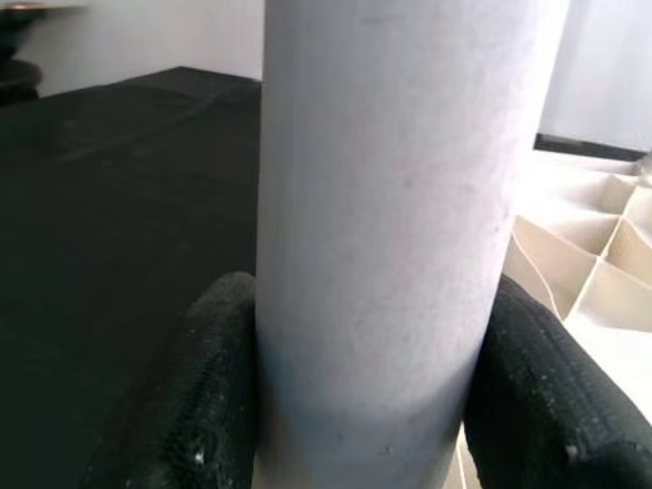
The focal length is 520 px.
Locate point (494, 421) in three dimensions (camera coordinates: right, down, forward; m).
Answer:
(0.023, 0.024, 0.072)

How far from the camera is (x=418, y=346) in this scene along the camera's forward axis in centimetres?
6.6

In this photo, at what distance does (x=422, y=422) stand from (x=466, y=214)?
3.0 centimetres

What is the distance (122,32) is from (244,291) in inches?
37.28

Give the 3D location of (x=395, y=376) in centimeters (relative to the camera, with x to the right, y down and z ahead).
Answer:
(0.9, 1.7, 6.7)

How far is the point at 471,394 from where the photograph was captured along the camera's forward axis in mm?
79

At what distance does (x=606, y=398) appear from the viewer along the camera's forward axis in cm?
6.3

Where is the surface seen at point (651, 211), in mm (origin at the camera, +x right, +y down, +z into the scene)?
(201, -20, 327)

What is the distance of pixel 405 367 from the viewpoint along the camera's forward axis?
2.61 inches

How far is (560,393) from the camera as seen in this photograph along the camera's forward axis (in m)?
0.063

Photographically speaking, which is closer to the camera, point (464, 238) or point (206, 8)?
point (464, 238)

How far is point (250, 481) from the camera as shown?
0.077 metres

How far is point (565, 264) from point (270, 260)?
22.4 centimetres

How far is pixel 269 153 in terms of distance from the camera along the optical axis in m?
0.067

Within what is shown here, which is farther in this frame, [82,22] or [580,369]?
[82,22]

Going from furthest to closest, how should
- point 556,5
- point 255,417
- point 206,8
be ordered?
point 206,8, point 255,417, point 556,5

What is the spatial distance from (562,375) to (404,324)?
0.066 feet

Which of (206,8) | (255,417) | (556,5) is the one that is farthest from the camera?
(206,8)

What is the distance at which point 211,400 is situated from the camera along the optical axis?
63mm

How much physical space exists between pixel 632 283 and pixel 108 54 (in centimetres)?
92.3

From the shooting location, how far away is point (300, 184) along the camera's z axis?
62 millimetres

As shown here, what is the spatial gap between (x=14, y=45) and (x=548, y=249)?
918 millimetres

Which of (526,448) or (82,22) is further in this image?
(82,22)
